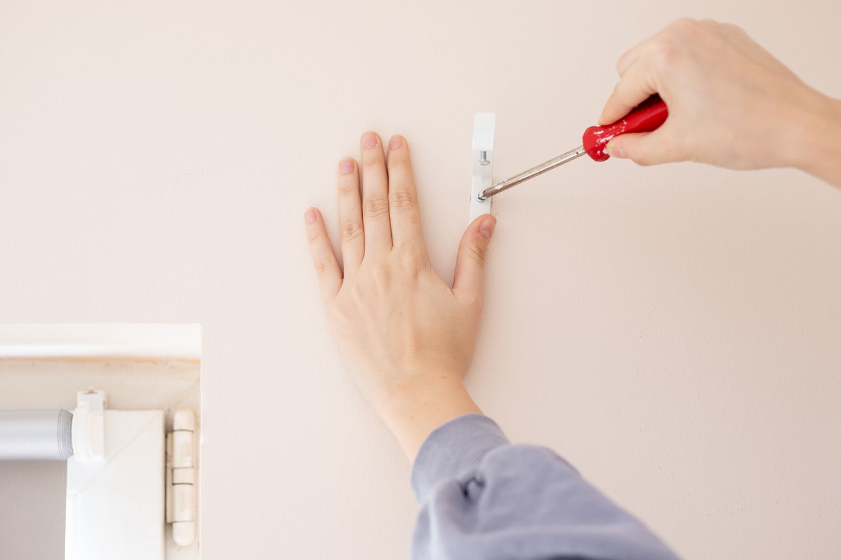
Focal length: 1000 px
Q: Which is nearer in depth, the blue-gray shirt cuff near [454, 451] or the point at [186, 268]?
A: the blue-gray shirt cuff near [454, 451]
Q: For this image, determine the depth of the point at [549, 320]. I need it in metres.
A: 0.832 meters
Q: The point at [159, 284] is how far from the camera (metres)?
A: 0.804 meters
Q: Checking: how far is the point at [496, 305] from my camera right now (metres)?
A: 0.828 meters
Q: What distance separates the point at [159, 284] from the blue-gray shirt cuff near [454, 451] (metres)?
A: 0.304 meters
